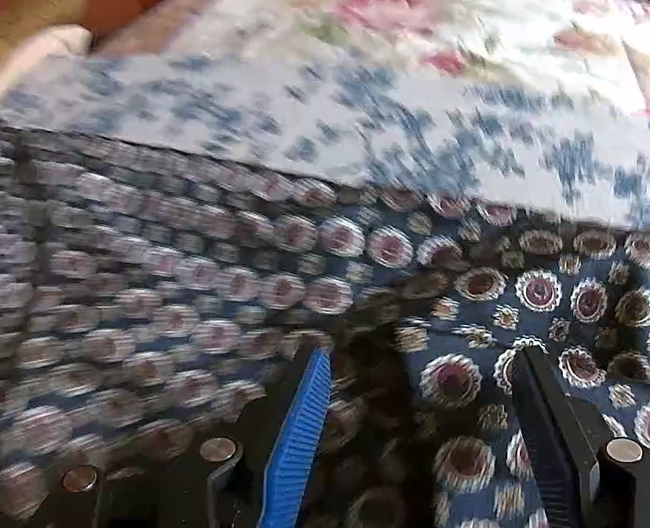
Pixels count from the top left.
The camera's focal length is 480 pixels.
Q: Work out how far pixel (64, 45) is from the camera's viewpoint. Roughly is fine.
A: 41 cm
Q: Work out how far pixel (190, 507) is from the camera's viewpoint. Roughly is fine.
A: 7 cm
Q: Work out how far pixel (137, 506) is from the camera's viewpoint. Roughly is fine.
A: 7 cm
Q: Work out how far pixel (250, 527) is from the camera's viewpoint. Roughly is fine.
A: 7 cm
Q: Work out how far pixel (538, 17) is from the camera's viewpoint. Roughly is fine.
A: 98 cm
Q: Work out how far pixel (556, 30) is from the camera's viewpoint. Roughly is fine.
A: 93 cm
